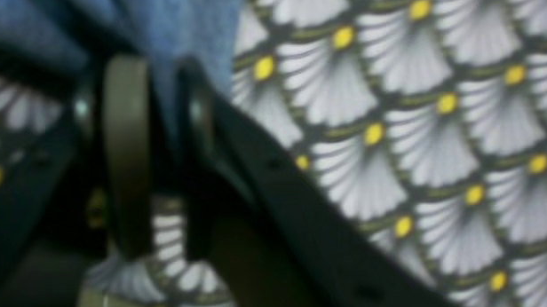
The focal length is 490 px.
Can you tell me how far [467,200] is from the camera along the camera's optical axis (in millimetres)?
169

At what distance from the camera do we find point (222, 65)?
12.2 centimetres

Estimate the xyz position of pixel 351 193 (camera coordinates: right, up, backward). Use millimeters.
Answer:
(21, -12, -154)

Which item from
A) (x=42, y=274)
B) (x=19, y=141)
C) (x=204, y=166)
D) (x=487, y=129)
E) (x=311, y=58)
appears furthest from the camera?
(x=487, y=129)

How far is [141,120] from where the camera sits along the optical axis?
8.7cm

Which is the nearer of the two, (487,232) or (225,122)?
(225,122)

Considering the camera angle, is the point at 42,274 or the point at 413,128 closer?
the point at 42,274

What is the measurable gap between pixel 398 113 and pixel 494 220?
48 millimetres

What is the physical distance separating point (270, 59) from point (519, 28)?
0.083m

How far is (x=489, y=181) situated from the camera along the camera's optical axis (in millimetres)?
171

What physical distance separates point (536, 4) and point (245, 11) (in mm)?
95

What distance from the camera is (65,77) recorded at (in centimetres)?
11.3

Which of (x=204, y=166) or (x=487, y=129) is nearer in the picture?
(x=204, y=166)

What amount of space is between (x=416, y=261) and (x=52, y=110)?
117 mm

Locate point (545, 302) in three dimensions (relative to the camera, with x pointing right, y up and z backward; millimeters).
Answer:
(85, -47, -183)

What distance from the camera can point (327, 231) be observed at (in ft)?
0.234

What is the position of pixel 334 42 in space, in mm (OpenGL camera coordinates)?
(17, 33, -148)

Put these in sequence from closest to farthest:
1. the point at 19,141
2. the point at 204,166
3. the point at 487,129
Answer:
the point at 204,166 → the point at 19,141 → the point at 487,129

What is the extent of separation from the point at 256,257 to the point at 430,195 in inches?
3.86

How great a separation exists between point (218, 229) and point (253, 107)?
55mm

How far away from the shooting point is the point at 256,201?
0.078 metres

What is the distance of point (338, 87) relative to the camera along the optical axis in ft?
0.491

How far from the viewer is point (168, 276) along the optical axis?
133mm
